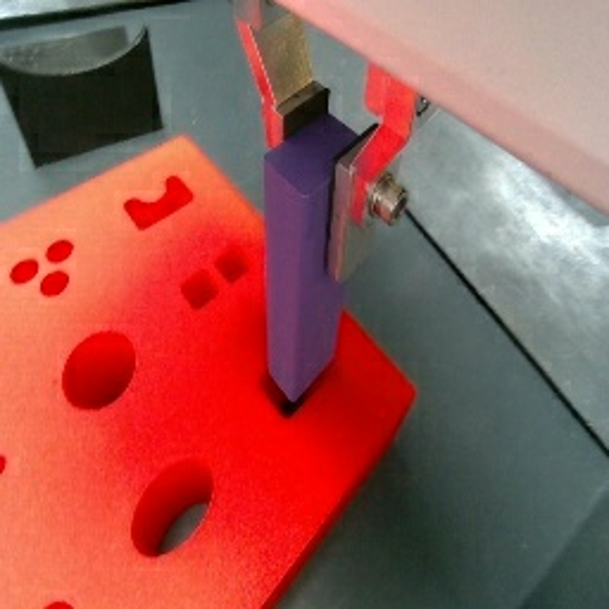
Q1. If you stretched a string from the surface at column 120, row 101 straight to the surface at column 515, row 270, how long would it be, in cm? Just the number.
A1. 36.1

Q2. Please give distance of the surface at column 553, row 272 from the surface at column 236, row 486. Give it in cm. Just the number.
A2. 25.5

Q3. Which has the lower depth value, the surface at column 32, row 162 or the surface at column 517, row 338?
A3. surface at column 517, row 338

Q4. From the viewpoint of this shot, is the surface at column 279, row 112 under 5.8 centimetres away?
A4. No

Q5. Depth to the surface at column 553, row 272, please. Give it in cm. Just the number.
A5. 27.4

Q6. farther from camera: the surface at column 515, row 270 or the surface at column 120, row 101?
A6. surface at column 120, row 101

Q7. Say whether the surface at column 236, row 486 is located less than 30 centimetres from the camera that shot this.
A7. Yes

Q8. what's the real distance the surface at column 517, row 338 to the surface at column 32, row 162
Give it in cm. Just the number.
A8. 42.9

